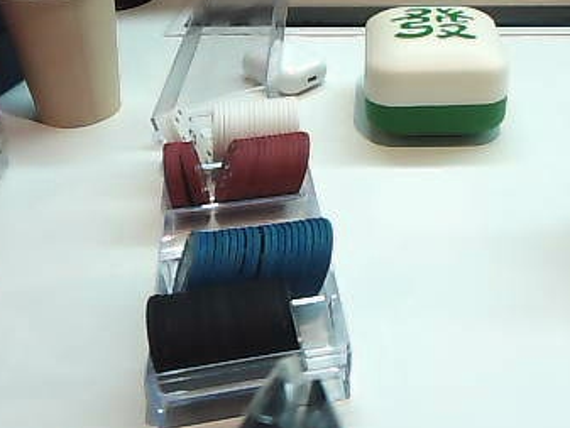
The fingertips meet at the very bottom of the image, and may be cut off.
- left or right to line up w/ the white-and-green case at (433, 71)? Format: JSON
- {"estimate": "right"}
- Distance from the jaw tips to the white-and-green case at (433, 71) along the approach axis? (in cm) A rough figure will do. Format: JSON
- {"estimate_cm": 33}
